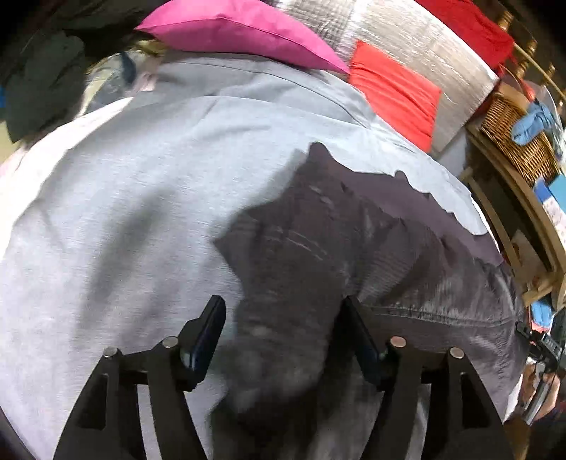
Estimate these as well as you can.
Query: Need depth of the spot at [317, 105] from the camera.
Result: Roughly 0.360 meters from the viewpoint.
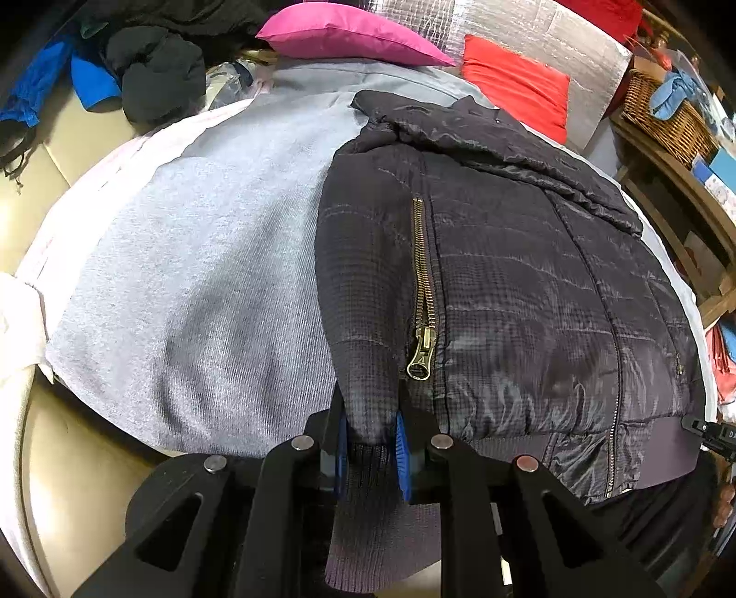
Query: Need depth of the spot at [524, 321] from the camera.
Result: Roughly 0.141 meters from the viewpoint.
